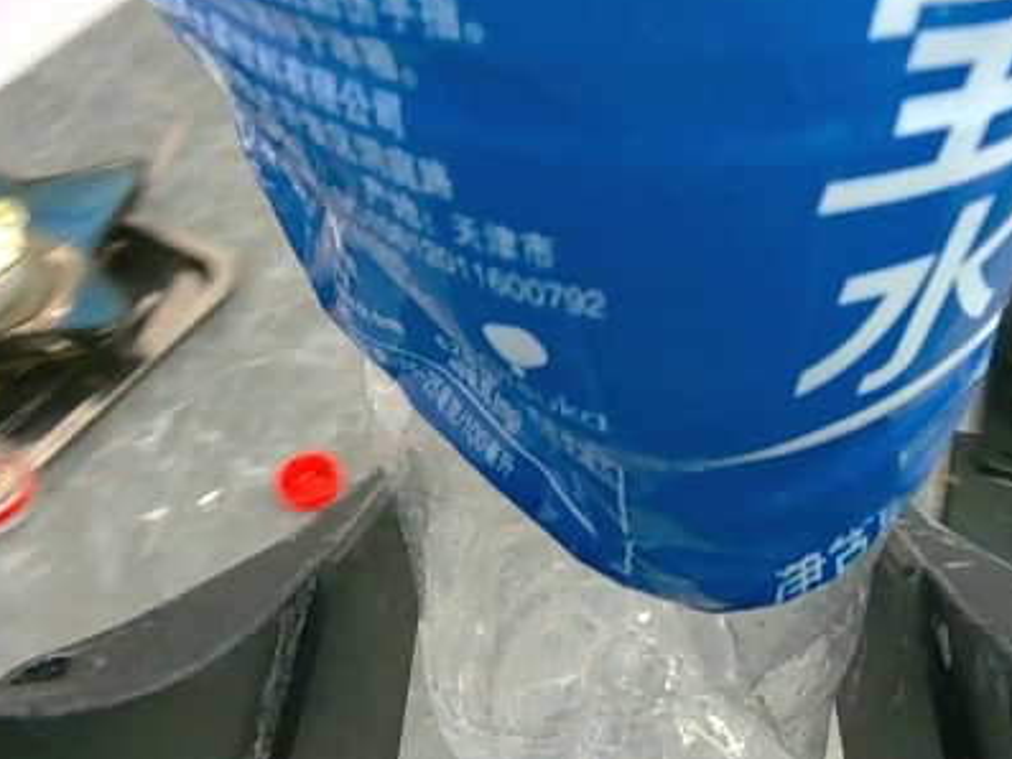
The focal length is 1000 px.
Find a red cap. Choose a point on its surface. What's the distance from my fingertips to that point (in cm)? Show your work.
Where the fingertips would meet: pixel (625, 478), depth ≈ 14.9 cm
Red cap: pixel (312, 477), depth ≈ 50.2 cm
Ahead = object depth − fingertip depth = 50.2 − 14.9 = 35.3 cm
Right of the fingertips ≈ -16.2 cm
Down from the fingertips ≈ 4.4 cm
Straight-line distance = √(ahead² + right² + down²) = √(35.3² + (-16.2)² + 4.4²) = 39.1 cm
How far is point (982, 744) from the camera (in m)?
0.082
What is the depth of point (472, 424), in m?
0.079
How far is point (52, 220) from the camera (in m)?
0.588
